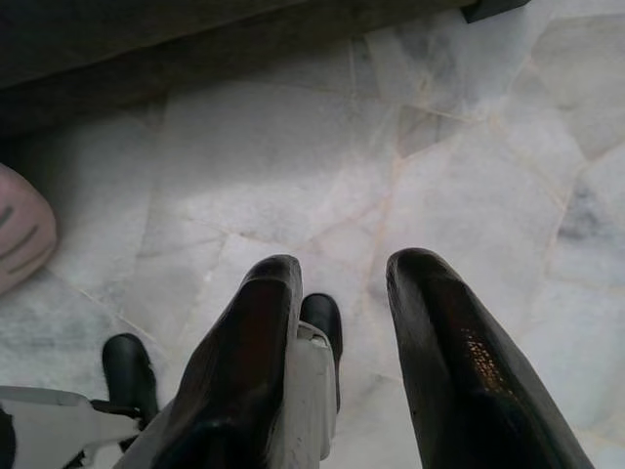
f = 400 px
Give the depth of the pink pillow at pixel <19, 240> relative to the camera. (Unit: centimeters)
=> 55 centimeters
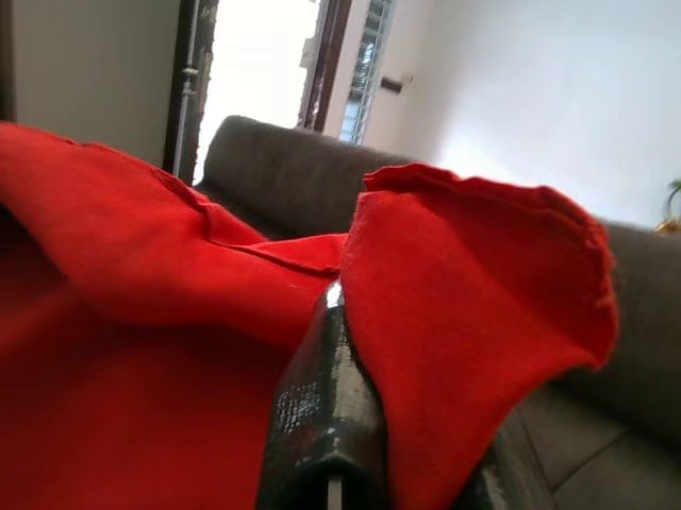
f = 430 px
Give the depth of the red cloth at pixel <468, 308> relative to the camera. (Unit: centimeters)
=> 6 centimeters
